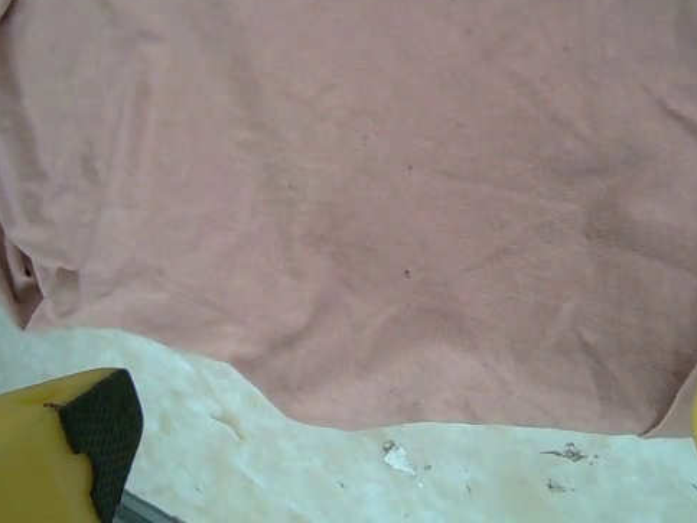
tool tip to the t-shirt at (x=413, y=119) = 12.7 cm.
